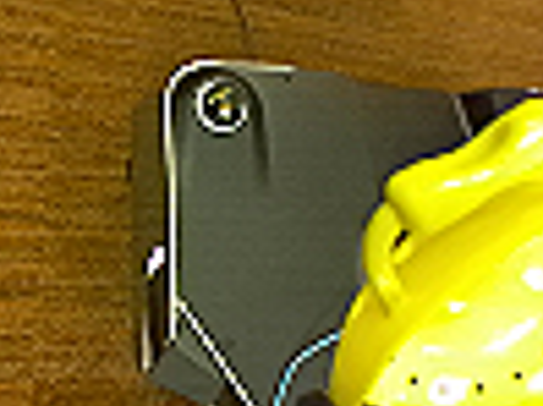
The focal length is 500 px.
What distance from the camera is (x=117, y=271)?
723mm

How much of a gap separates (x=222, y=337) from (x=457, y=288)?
1.137 ft

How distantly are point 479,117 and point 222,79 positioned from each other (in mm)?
361

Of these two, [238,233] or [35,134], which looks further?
[35,134]

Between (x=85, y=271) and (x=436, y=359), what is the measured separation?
0.629 meters

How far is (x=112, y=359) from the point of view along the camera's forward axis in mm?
706

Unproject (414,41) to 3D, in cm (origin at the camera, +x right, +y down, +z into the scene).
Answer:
(28.6, -32.7, 102.1)

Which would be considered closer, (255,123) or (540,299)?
(540,299)

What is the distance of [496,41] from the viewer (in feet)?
3.628

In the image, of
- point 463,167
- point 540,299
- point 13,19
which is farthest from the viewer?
point 13,19

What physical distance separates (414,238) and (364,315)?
0.026 metres

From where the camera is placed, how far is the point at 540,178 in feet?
0.462

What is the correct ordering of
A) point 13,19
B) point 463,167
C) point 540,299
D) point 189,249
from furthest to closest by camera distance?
point 13,19, point 189,249, point 540,299, point 463,167

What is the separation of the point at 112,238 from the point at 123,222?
1.16 inches

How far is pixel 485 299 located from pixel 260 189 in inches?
13.60

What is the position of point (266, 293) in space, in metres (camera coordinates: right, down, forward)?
(-0.006, 0.086, 0.472)

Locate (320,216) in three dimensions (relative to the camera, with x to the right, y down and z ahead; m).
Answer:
(0.050, 0.014, 0.514)

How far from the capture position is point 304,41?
3.034 ft

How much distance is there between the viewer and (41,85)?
0.685 metres

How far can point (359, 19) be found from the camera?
3.215ft

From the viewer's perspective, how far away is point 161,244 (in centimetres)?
46.4

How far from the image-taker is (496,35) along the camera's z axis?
111.2 cm

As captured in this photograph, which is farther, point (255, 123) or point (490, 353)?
point (255, 123)
